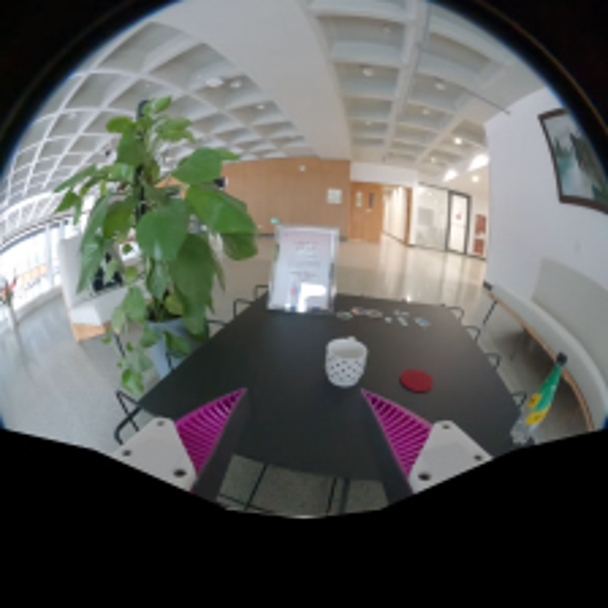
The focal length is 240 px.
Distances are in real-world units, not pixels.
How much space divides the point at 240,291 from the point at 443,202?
21.559ft

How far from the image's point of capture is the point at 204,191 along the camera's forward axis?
61.3cm

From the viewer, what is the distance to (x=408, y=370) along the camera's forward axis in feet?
1.820

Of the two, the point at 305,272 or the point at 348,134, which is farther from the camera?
the point at 348,134

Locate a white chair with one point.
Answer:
[88,289]

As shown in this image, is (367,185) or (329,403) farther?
(367,185)

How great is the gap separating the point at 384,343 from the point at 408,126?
5.524m

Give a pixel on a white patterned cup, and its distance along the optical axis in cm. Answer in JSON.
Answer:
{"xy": [346, 359], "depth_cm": 47.0}

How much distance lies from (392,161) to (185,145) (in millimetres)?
6024

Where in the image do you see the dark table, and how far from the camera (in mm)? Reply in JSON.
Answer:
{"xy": [286, 394], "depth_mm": 470}

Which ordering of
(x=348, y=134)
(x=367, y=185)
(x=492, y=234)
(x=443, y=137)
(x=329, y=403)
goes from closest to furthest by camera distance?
(x=329, y=403), (x=492, y=234), (x=443, y=137), (x=348, y=134), (x=367, y=185)

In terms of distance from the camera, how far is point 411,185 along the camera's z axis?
6.193 metres

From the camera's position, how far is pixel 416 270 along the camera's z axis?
4.237 m

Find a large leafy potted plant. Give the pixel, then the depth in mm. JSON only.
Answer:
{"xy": [150, 232], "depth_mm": 497}

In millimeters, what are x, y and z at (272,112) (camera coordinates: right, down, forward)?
(-648, -3936, 3670)

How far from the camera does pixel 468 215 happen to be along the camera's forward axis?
576.8 cm

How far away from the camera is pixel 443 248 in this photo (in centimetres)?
628.5

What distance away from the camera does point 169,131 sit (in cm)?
56.3

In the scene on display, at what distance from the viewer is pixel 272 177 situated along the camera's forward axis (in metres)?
6.871

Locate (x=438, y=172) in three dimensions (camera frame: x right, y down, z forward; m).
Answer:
(4.165, -4.065, 5.644)

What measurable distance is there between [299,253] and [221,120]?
5.227 m
